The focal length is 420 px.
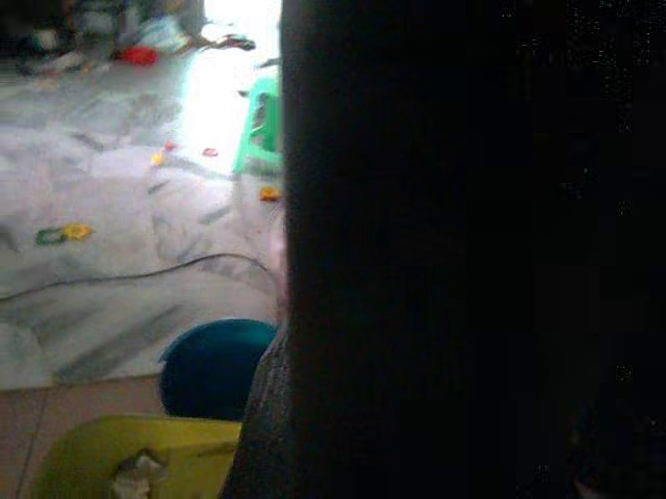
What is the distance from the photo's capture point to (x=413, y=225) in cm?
5.3

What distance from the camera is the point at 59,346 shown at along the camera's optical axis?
3.076 ft

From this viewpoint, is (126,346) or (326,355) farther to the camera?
(126,346)

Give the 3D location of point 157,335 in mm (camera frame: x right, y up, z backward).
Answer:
(-420, -218, -1009)

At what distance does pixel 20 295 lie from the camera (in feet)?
3.36

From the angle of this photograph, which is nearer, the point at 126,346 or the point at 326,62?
the point at 326,62

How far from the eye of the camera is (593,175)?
0.05 metres

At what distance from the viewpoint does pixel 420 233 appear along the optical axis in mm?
53

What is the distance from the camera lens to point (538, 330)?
0.06 m

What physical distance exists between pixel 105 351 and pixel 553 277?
1.07m

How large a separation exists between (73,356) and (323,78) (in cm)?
108.2

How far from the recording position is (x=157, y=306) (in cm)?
108.4

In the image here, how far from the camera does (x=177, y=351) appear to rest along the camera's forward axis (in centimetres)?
72.9

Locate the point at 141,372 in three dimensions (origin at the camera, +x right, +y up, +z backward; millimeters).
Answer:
(-422, -283, -927)

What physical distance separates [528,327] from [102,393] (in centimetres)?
100.5

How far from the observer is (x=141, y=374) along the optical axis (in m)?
0.92

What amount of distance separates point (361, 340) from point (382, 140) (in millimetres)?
27

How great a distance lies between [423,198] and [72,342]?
3.629 feet

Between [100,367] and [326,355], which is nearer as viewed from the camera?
[326,355]

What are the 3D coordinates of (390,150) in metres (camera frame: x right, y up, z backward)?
(0.007, 0.011, -0.050)
